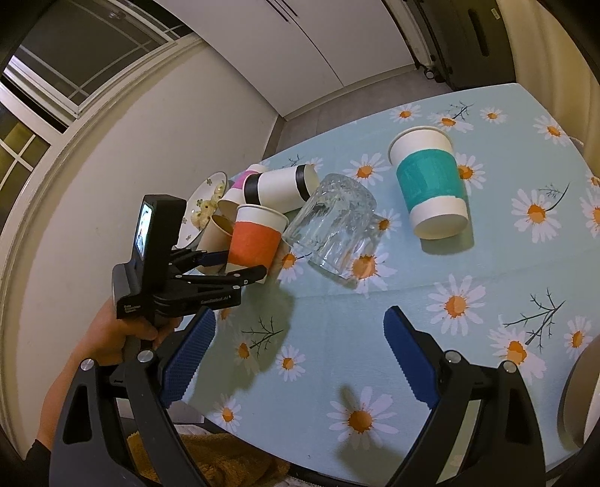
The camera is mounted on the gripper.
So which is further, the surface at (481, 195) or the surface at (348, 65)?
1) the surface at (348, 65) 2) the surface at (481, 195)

1) the surface at (348, 65)

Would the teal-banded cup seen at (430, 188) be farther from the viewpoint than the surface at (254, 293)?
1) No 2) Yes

1) No

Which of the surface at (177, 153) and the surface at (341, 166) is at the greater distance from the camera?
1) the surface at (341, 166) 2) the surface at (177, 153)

2) the surface at (177, 153)

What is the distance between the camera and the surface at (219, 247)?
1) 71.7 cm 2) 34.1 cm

2) 34.1 cm

